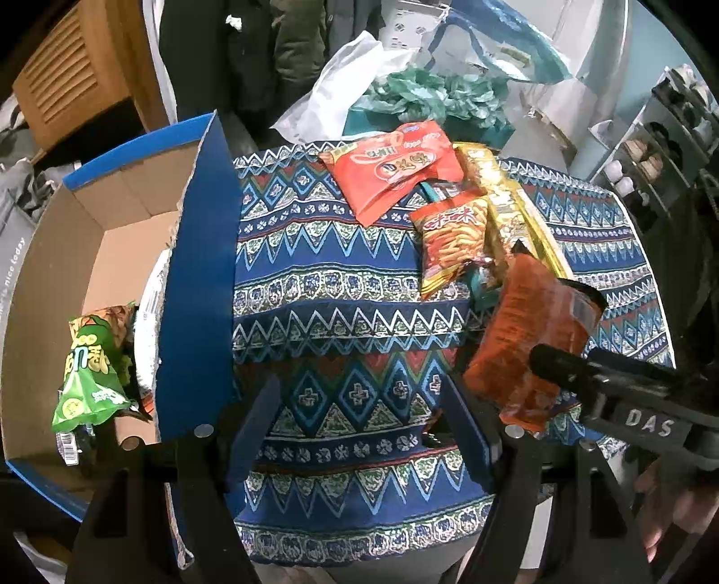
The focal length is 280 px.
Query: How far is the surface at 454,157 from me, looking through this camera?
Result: Seen from the camera, the surface at 454,157 lies at a depth of 0.256 metres.
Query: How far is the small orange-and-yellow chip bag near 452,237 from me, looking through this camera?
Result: Seen from the camera, the small orange-and-yellow chip bag near 452,237 lies at a depth of 0.207 metres.
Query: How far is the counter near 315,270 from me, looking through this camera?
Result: Seen from the camera, the counter near 315,270 lies at a depth of 0.220 metres.
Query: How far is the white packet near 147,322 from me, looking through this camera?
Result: Seen from the camera, the white packet near 147,322 lies at a depth of 0.154 metres.
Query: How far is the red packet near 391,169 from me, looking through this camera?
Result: Seen from the camera, the red packet near 391,169 lies at a depth of 0.249 metres.
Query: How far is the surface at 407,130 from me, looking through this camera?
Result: Seen from the camera, the surface at 407,130 lies at a depth of 0.264 metres.
